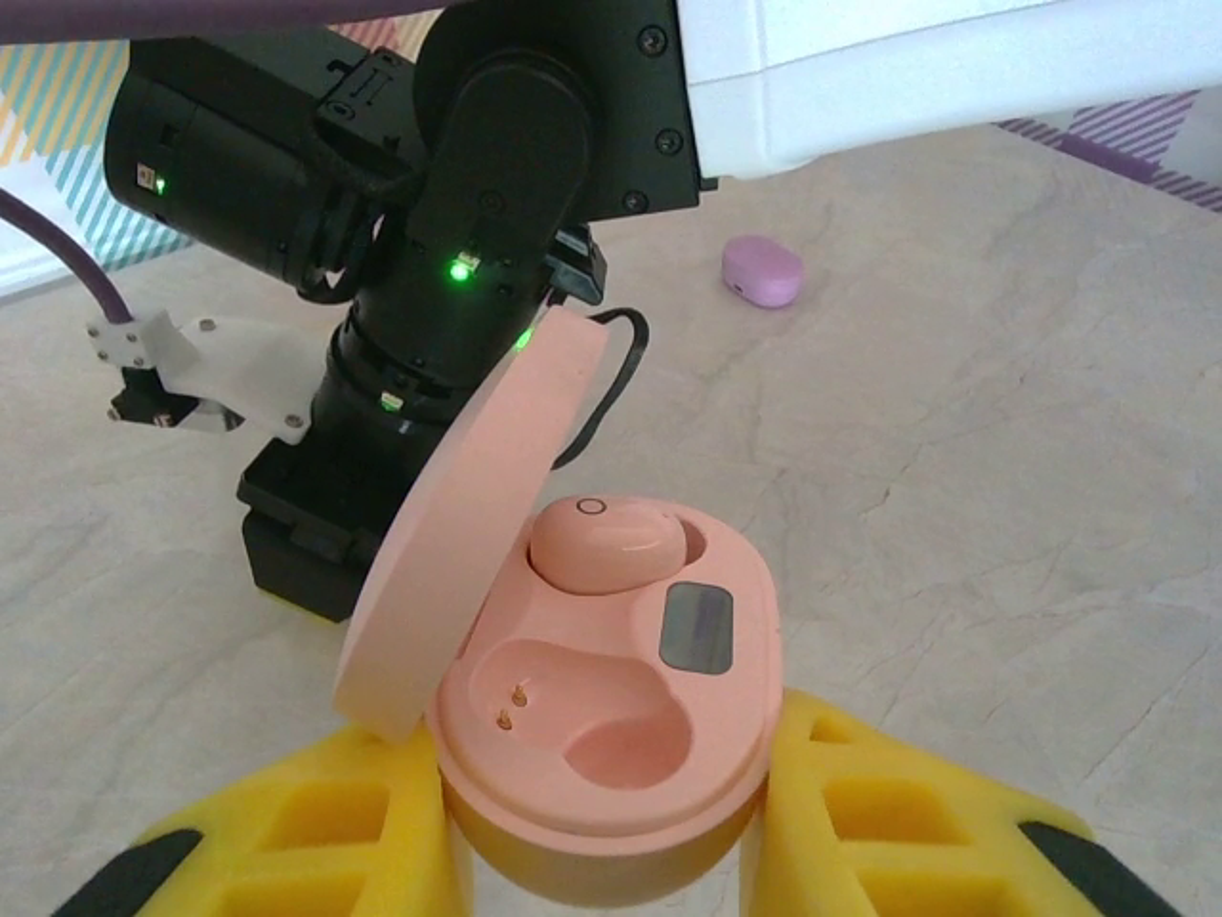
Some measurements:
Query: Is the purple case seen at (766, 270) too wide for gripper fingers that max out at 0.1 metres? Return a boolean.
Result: False
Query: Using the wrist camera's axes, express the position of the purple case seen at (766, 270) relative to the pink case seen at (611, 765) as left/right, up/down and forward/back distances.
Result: 0.108 metres right, 0.157 metres up, 0.411 metres forward.
